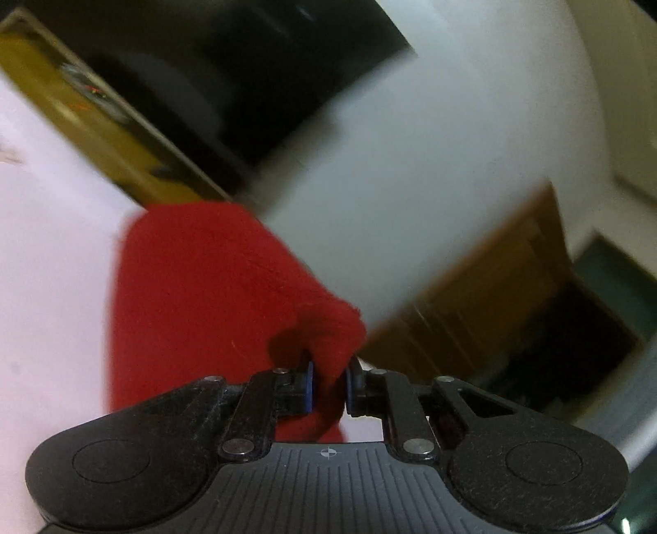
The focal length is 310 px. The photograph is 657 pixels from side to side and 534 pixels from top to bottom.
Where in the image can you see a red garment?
(197,287)

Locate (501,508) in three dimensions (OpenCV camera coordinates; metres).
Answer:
(0.030, 0.040, 0.036)

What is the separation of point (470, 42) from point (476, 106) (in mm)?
293

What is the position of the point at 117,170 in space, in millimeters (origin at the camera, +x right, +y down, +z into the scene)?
(-444, -233, 499)

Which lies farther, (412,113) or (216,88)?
(412,113)

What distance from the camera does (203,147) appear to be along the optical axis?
669mm

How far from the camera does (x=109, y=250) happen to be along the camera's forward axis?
234 mm

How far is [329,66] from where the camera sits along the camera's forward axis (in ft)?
2.074

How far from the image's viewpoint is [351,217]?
1.183m

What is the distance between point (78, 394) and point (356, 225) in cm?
115.1

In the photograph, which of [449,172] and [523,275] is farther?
[523,275]

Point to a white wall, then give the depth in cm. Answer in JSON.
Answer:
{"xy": [431, 164], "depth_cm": 114.4}

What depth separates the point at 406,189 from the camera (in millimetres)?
1180

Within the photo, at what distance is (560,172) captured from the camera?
1308 millimetres

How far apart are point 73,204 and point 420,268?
1.384 m

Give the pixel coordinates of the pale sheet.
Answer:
(49, 246)

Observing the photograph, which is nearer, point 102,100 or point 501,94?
point 102,100

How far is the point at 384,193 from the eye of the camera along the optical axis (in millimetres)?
1165

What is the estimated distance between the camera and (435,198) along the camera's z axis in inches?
48.59

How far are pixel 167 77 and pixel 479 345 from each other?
6.287 feet
